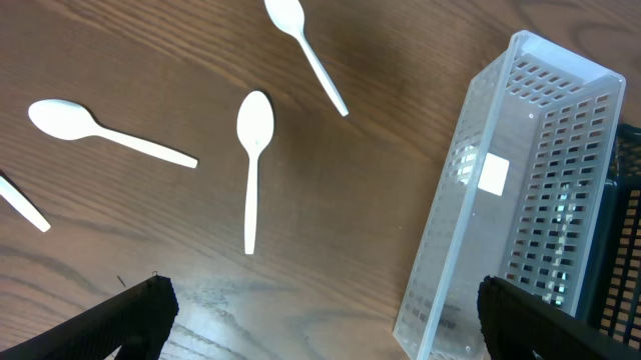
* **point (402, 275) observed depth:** 359 mm
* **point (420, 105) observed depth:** 384 mm
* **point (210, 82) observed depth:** 348 mm
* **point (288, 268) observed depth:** 340 mm
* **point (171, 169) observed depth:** 332 mm
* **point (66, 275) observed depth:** 306 mm
